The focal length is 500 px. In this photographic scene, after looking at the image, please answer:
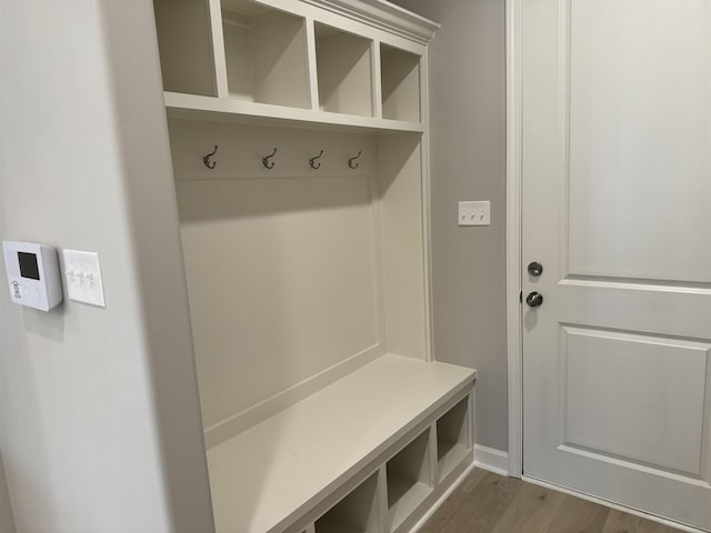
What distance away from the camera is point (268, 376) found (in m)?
2.02

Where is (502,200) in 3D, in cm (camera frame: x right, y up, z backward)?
(64, 29, -218)

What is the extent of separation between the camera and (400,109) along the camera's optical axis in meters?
2.38

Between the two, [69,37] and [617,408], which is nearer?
[69,37]

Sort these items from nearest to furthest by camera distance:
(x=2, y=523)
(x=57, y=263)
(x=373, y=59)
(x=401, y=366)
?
(x=57, y=263), (x=2, y=523), (x=373, y=59), (x=401, y=366)

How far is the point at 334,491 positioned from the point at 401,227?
1.31 meters

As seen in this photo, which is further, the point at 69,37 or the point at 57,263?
the point at 57,263

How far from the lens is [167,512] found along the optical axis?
1071 mm

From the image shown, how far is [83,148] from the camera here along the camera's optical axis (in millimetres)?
1006

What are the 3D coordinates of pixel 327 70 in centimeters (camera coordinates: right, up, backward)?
(-12, 84, -213)

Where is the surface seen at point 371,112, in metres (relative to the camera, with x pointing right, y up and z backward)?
(0.07, 0.63, -2.03)

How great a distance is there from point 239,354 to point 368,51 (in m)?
1.30

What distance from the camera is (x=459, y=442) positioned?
8.12 ft

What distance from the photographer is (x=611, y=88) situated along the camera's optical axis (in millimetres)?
1857

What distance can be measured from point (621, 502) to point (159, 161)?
2212 mm

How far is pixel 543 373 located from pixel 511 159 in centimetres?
94

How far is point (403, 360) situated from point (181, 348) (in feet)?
5.44

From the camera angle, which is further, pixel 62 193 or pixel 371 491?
pixel 371 491

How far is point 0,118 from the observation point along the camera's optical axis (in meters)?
1.23

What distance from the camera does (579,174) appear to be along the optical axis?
1.97 m

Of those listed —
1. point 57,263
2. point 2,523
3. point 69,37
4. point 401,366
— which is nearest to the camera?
point 69,37

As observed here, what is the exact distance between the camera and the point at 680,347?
187 centimetres

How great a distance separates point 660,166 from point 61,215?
6.27 ft
